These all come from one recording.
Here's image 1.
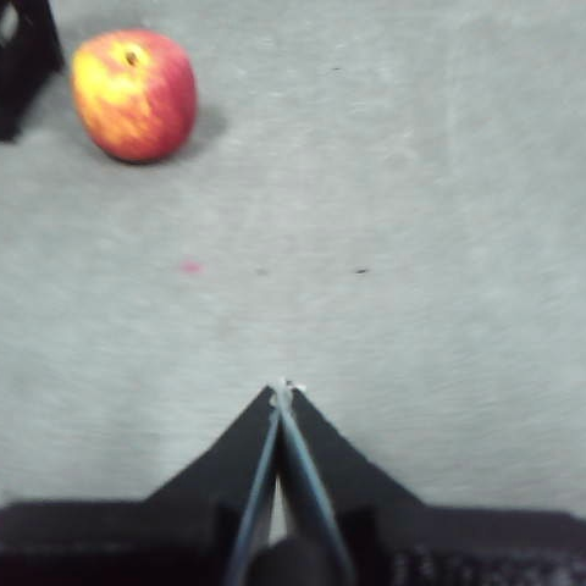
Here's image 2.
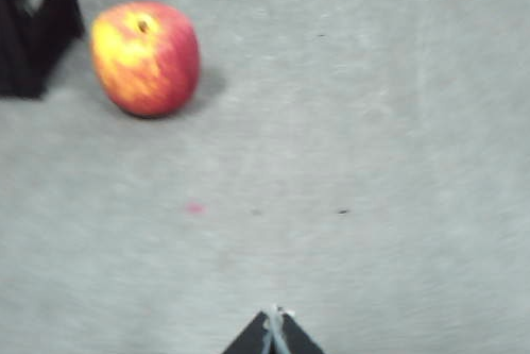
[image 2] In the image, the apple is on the left.
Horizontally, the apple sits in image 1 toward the left.
